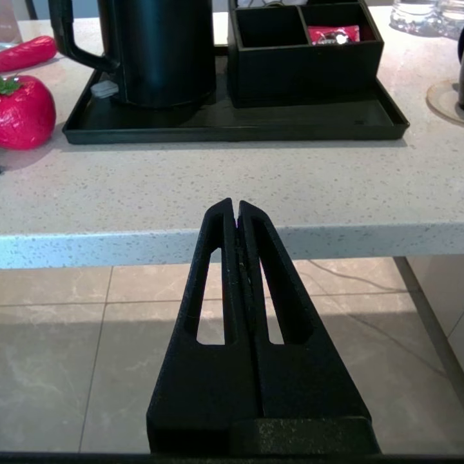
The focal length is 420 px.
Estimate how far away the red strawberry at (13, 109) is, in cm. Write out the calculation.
Actual size ~ 7.0 cm
Opposite edges: (13, 77), (13, 149)
Apparent size = 149 - 77 = 72 px
Depth = focal length * actual size / apparent size = 420 * 7.0 / 72 = 40.8 cm
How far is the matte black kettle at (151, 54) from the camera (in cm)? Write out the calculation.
Actual size ~ 17.4 cm
Opposite edges: (63, 54), (213, 54)
Apparent size = 213 - 63 = 150 px
Depth = focal length * actual size / apparent size = 420 * 17.4 / 150 = 48.7 cm
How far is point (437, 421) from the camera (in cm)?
110.8
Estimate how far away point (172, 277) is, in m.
1.544
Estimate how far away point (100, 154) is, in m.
0.435
